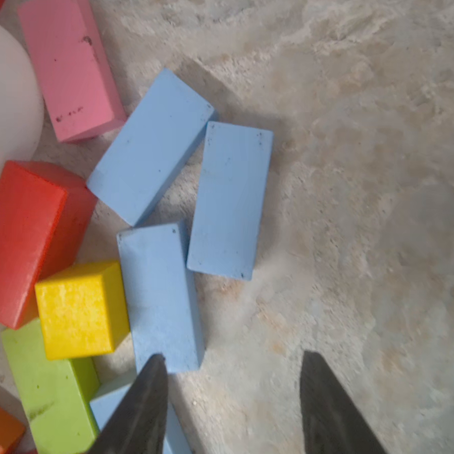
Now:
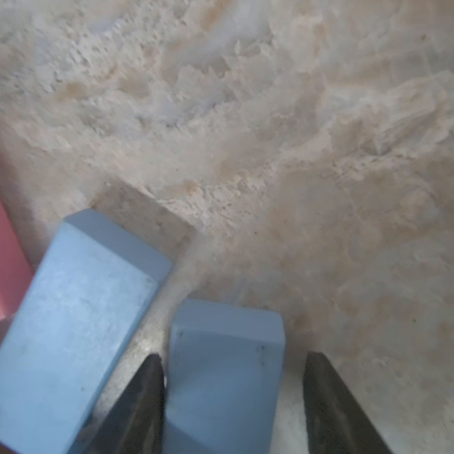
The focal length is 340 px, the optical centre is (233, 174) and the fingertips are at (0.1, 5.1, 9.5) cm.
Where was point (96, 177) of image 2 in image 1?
[168, 51]
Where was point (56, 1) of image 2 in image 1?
out of view
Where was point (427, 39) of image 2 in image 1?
out of view
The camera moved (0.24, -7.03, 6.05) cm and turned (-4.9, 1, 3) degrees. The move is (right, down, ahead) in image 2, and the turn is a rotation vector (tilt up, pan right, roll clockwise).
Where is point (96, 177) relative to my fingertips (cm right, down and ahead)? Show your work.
Same point in image 1: (168, 51)
Lens distortion: small, but non-square pixels can throw off triangulation
Depth ≈ 10.2 cm
Right of the camera = (x - centre x) × depth / focal length = (96 - 233) × 10.2 / 340 = -4.1 cm
Down from the camera = (y - centre y) × depth / focal length = (177 - 174) × 10.2 / 340 = 0.1 cm
From the fingertips = (right, down, depth) - fingertips = (-4.1, 0.1, 10.2) - (0.1, 5.1, 9.5) = (-4.2, -5.0, 0.7) cm
Between the fingers? no
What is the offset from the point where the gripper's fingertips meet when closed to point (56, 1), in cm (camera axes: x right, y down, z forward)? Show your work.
Same point in image 1: out of view, so can't triangulate
Depth ≈ 9.8 cm
Right of the camera ≈ -5.1 cm
Down from the camera ≈ -4.7 cm
From the fingertips = (right, down, depth) - fingertips = (-5.1, -4.7, 9.8) - (0.1, 5.1, 9.5) = (-5.2, -9.8, 0.3) cm
Between the fingers? no
